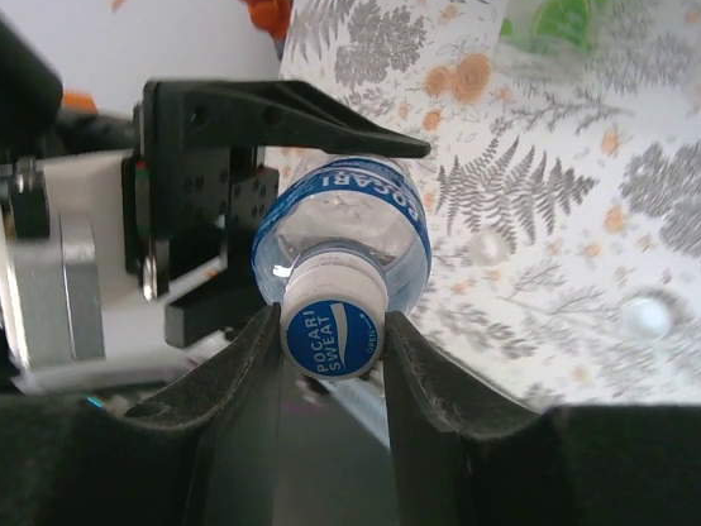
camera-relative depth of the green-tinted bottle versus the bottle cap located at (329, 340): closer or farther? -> farther
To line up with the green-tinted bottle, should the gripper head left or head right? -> right
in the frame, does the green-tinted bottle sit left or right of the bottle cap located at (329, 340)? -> right
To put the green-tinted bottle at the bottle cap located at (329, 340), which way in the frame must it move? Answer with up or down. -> down
